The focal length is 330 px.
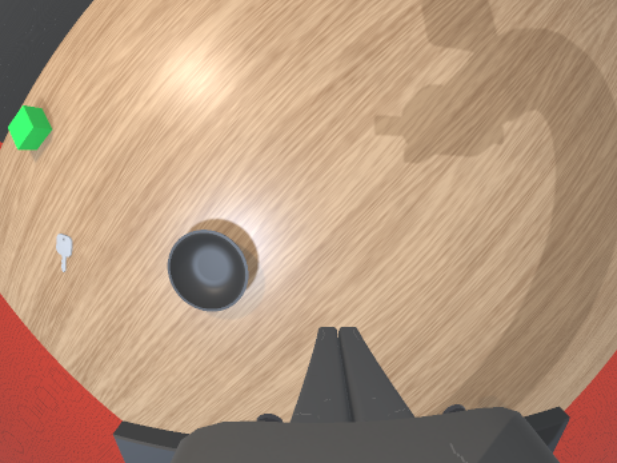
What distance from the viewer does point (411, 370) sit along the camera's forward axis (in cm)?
37.3

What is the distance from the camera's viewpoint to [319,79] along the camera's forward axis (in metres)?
0.31

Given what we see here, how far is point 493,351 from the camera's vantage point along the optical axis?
37.1 cm

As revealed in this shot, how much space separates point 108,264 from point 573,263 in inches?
23.76

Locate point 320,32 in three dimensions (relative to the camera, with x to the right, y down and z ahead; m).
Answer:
(0.012, -0.207, 0.302)

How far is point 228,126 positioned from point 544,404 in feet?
2.02

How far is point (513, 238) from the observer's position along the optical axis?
0.34m

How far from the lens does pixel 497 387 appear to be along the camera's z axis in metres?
0.38

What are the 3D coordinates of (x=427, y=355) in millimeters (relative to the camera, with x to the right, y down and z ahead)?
(145, 152, 369)

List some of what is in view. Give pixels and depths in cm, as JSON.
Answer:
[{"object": "bowl", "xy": [208, 270], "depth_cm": 34.4}, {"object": "key", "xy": [64, 248], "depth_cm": 34.1}, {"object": "block", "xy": [29, 128], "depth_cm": 27.9}]

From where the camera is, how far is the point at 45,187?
33.0 centimetres

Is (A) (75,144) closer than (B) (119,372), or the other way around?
(A) (75,144)

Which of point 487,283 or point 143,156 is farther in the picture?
point 487,283

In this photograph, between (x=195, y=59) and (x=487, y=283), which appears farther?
(x=487, y=283)

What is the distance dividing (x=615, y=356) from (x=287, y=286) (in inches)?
99.52

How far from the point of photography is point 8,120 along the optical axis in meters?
0.56

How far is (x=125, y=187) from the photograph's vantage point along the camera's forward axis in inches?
13.05

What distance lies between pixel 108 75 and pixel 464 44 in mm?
410
